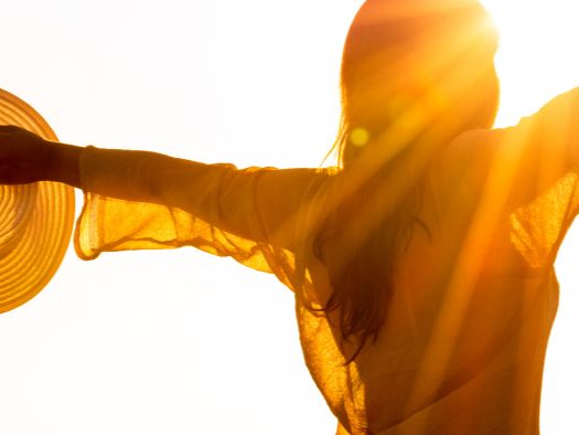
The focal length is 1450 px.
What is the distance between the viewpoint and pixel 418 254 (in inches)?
144

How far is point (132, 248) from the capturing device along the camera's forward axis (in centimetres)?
498

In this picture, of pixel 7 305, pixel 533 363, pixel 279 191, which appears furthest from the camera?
pixel 7 305

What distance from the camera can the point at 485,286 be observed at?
3.50 metres

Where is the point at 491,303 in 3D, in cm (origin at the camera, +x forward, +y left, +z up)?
(351, -49, -21)

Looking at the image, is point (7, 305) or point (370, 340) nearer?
point (370, 340)

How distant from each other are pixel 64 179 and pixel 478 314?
1.90m

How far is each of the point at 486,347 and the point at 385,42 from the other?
93 centimetres

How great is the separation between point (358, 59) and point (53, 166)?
136 centimetres

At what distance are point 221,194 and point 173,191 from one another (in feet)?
0.77

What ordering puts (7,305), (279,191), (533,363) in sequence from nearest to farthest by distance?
(533,363) → (279,191) → (7,305)

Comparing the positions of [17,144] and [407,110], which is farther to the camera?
[17,144]

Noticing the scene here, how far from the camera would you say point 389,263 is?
3.68 m

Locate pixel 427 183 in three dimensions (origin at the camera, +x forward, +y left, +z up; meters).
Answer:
(3.66, -0.35, 0.08)

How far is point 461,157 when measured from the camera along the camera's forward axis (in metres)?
3.51

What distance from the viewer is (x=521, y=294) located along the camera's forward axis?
3507 mm

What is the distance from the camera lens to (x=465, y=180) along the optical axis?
3.48 meters

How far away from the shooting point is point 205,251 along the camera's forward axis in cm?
477

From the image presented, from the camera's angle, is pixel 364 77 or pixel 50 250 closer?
pixel 364 77

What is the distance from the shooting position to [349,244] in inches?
150

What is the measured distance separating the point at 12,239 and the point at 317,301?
5.30ft

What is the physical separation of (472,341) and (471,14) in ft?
3.14

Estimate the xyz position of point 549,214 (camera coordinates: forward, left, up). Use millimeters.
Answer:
(3324, -594, 6)
